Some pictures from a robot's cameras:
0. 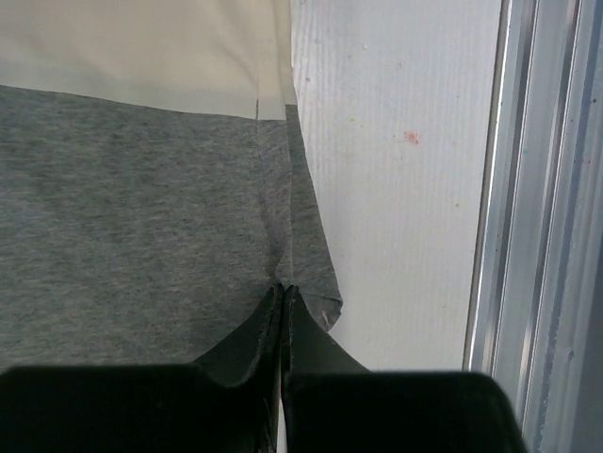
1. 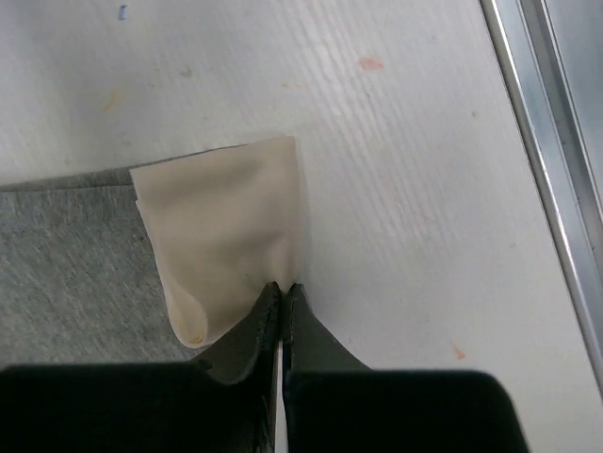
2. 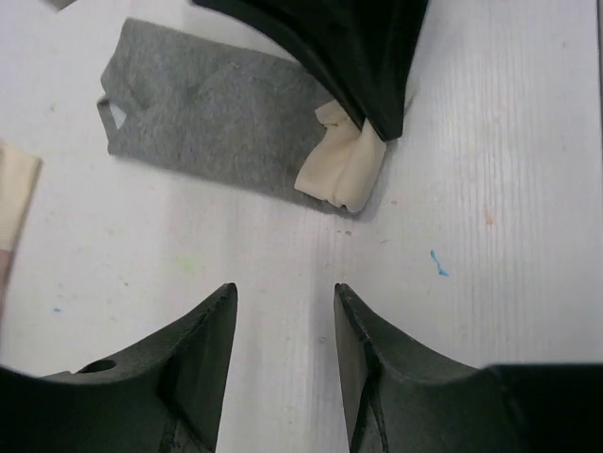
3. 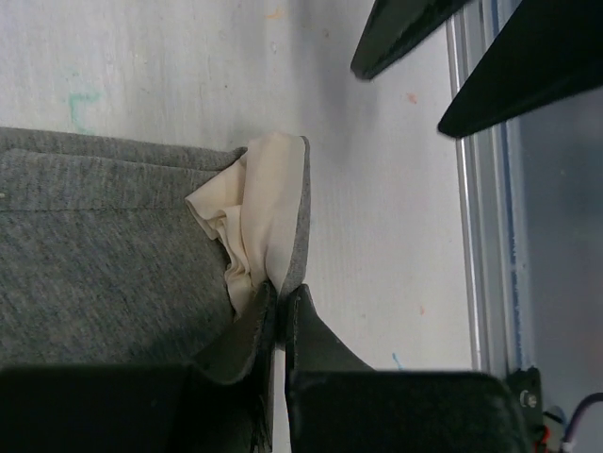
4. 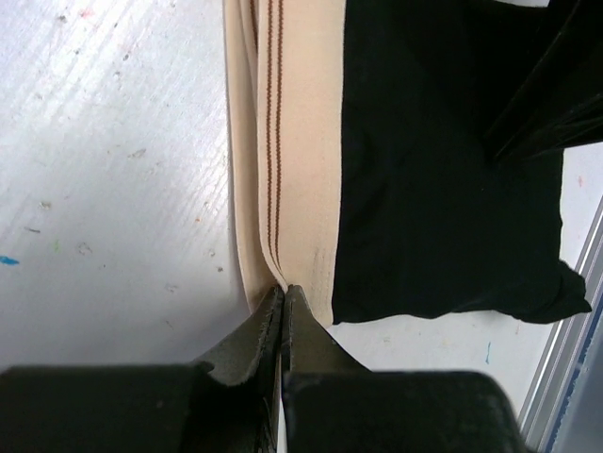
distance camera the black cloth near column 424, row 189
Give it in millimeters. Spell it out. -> One hundred eighty-five millimetres.
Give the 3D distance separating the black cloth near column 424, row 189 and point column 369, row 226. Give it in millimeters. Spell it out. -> Forty-two millimetres.
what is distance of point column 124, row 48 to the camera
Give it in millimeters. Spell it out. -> One hundred nine millimetres.
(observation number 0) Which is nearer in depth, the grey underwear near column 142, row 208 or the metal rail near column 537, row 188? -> The grey underwear.
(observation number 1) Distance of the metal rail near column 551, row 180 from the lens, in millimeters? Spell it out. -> One hundred fifty-one millimetres.
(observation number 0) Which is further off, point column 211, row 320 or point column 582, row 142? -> Point column 582, row 142.
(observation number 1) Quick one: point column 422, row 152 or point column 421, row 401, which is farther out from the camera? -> Point column 422, row 152.
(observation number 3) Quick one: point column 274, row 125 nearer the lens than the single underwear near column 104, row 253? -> No.
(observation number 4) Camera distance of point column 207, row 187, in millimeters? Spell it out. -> One hundred twenty-nine millimetres.
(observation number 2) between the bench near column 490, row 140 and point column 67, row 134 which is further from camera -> Point column 67, row 134.
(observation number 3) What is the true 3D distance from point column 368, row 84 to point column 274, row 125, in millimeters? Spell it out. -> Seventy millimetres.
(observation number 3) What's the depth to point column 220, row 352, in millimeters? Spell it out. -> Eighty-two millimetres.
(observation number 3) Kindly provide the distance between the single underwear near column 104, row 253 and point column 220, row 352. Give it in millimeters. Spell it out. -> Fifty-nine millimetres.
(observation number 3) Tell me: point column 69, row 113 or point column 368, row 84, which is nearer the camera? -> Point column 69, row 113.
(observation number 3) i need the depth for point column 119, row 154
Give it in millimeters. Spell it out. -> One hundred eighteen millimetres.
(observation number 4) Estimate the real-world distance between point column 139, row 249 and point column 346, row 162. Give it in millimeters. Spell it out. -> Eighty-seven millimetres.
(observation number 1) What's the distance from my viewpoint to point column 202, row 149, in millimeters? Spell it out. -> One hundred forty-five millimetres.
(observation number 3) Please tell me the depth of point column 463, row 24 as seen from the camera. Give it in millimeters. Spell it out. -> Two hundred sixty-two millimetres.
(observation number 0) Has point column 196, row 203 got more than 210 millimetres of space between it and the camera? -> No.
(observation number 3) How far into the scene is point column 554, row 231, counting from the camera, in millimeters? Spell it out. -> Three hundred fifty-six millimetres.
